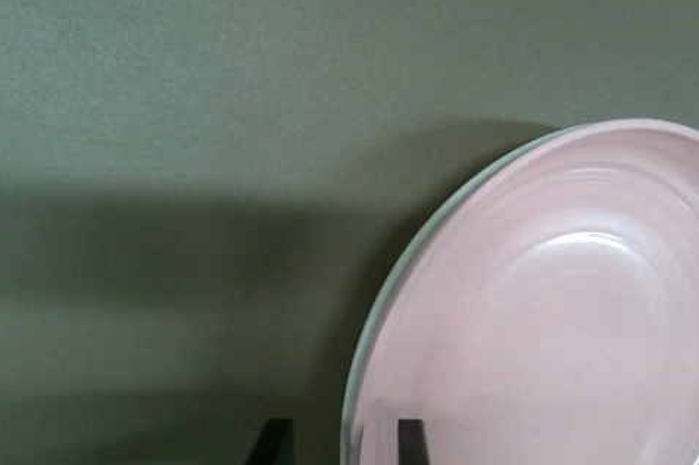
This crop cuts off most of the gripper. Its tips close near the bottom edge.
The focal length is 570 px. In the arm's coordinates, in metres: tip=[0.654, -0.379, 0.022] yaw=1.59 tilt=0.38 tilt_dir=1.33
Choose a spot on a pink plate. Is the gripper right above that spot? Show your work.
Pink plate: pixel (586, 327)
Going straight down, the gripper lands at: (336, 441)
Gap right in the picture ≈ 0.103 m
Gap up in the picture ≈ 0.017 m
Picture right, in the arm's axes = (cos(yaw), sin(yaw)) = (cos(1.59), sin(1.59)) = (-0.019, 1.000)
Picture up, in the arm's axes = (-sin(yaw), cos(yaw)) = (-1.000, -0.019)
Move = gap right · picture right + gap up · picture up = 0.103 · (-0.019, 1.000) + 0.017 · (-1.000, -0.019) = (-0.019, 0.103) m
Goal = tip + move = (0.654, -0.379) + (-0.019, 0.103) = (0.635, -0.276) m
Length of the move = √((-0.019)² + 0.103²) = 0.105 m
Lined up (within 0.02 m)? 0.105 ≥ 0.02, so no
